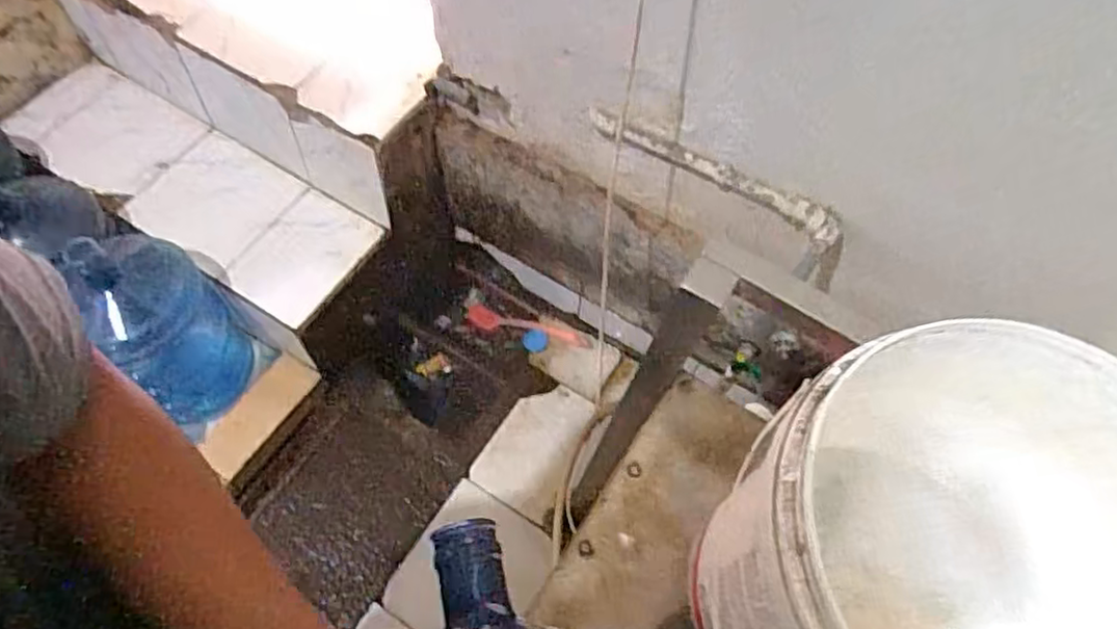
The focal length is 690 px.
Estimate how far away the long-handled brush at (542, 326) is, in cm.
174.9
